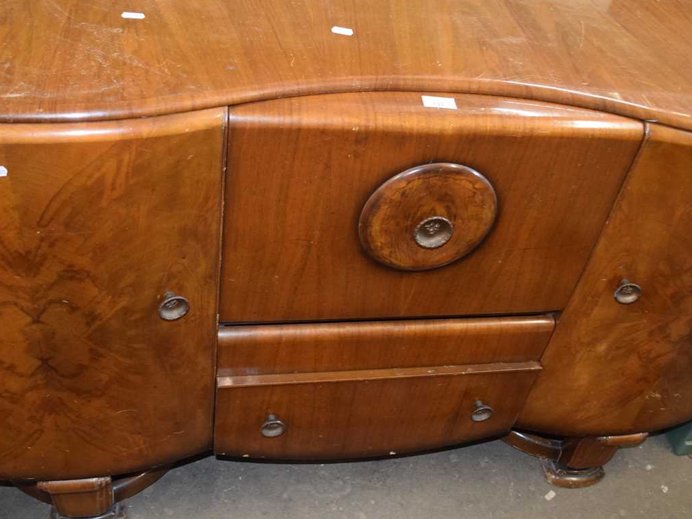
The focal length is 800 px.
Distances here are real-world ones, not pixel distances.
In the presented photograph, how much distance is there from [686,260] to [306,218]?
1.75ft

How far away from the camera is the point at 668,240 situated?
1.04 m

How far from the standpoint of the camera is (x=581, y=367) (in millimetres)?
1208

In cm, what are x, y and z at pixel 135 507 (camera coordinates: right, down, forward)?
(-36, 42, 138)

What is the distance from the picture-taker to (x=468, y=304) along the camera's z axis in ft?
3.53

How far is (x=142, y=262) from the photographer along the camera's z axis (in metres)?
0.91

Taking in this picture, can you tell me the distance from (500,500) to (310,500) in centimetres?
35

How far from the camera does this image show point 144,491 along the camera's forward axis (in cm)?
141

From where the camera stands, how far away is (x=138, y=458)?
1.17 m

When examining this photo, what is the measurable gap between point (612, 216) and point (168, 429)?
672 millimetres

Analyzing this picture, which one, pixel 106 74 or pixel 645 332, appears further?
pixel 645 332

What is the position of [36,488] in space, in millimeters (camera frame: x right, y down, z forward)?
(-466, 345, 1230)

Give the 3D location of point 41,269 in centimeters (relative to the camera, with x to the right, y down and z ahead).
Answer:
(-33, 1, 89)

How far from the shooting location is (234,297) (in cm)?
100

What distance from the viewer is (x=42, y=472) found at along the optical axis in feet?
3.75

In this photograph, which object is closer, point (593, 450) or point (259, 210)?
point (259, 210)

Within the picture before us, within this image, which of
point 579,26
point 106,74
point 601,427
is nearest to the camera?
point 106,74

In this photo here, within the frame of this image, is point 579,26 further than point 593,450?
No

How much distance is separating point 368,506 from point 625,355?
53cm

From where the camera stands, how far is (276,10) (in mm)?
978

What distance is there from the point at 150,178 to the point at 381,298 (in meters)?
0.35

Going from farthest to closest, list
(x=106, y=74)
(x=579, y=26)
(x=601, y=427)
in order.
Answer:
(x=601, y=427)
(x=579, y=26)
(x=106, y=74)

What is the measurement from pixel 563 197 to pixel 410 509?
2.35 ft
